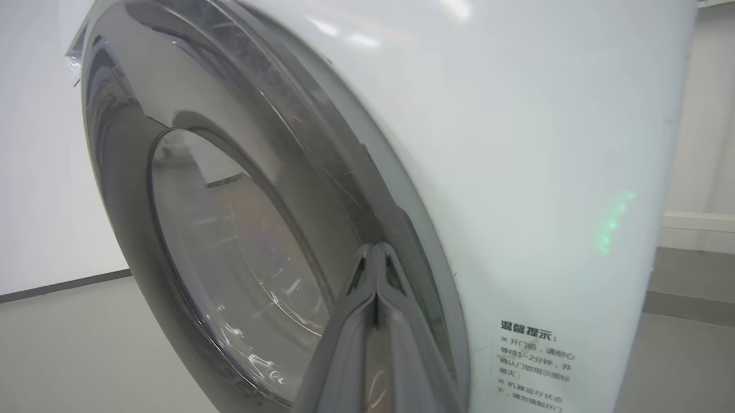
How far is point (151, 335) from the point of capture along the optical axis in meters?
0.86

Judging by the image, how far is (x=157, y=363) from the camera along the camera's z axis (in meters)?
0.78

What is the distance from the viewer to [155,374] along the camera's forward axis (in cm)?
75.6

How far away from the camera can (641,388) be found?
1.776 ft

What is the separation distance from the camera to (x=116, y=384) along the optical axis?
2.395 ft
